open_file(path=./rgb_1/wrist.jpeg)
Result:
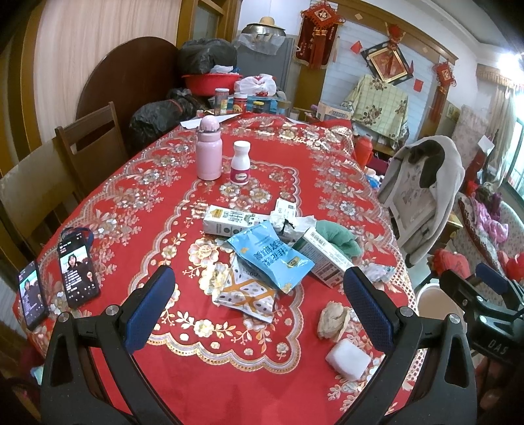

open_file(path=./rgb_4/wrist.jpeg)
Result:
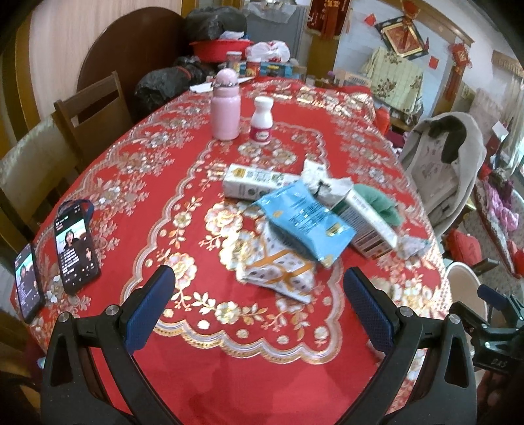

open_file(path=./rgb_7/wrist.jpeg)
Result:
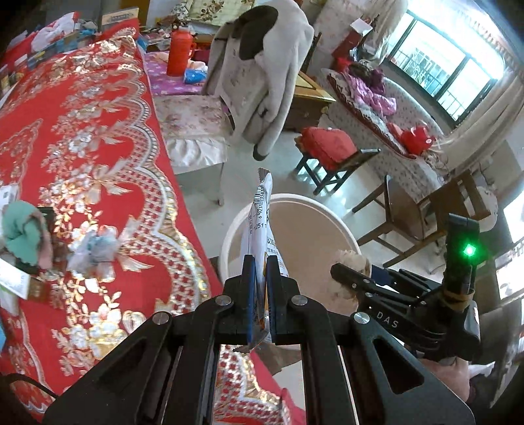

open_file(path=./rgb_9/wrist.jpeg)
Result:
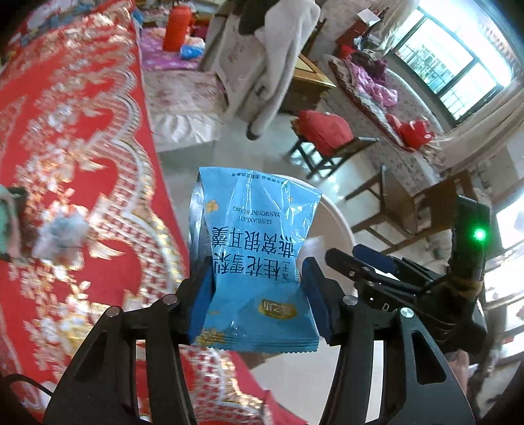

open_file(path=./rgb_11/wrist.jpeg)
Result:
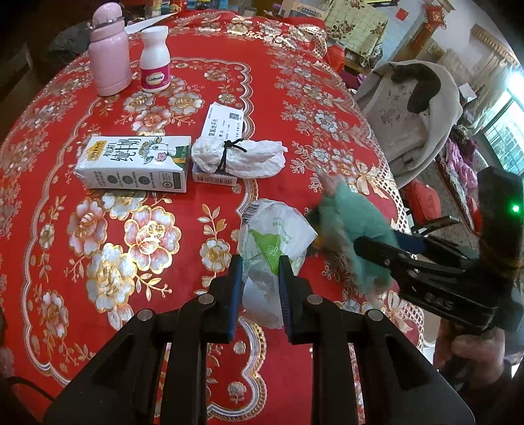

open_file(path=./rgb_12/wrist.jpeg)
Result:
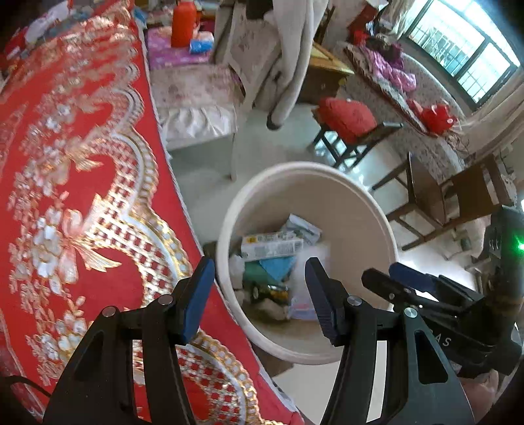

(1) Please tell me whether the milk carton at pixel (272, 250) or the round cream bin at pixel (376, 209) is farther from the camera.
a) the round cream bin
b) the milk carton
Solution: b) the milk carton
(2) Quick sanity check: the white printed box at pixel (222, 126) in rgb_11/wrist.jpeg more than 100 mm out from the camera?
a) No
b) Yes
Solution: b) Yes
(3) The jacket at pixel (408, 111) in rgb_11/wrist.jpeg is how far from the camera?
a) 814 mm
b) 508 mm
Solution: b) 508 mm
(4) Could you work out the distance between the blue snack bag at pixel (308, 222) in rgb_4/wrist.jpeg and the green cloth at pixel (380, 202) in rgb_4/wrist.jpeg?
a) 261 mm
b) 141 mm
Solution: b) 141 mm
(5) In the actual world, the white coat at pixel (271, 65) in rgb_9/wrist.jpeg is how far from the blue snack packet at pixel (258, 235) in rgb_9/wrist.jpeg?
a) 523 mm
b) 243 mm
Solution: a) 523 mm
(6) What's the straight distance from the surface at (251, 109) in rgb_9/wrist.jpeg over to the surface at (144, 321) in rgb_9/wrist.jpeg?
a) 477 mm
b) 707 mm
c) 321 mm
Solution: b) 707 mm
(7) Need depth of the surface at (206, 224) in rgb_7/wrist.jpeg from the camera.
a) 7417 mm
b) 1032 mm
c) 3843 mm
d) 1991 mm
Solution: b) 1032 mm
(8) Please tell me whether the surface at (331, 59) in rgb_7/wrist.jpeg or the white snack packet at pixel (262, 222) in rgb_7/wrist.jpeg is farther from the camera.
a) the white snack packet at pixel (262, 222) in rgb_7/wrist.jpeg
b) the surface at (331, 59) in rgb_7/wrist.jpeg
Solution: b) the surface at (331, 59) in rgb_7/wrist.jpeg
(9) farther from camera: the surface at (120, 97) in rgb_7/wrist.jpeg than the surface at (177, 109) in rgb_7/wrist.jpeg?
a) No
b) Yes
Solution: a) No
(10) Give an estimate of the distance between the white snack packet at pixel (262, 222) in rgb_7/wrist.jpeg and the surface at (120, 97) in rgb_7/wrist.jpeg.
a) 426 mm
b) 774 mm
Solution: a) 426 mm
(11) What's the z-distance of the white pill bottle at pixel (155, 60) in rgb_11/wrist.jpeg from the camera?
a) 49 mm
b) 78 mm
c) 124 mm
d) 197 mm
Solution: d) 197 mm
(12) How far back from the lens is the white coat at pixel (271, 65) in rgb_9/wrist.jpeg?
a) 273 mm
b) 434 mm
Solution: b) 434 mm
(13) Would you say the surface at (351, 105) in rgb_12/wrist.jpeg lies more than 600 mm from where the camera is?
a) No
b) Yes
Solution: b) Yes
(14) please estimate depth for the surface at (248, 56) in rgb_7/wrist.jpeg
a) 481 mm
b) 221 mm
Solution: a) 481 mm
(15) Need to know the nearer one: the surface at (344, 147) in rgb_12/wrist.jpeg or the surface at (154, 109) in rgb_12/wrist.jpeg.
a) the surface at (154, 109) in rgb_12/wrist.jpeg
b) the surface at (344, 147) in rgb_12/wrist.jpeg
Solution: a) the surface at (154, 109) in rgb_12/wrist.jpeg
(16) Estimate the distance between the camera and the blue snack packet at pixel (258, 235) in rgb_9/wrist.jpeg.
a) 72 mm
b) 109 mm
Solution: b) 109 mm
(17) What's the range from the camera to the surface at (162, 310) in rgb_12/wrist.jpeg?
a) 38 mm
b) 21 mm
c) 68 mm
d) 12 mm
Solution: c) 68 mm
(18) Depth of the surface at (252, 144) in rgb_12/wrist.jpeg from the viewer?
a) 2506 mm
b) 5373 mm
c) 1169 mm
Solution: c) 1169 mm
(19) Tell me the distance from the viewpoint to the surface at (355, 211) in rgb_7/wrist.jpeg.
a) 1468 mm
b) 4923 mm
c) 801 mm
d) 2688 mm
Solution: a) 1468 mm
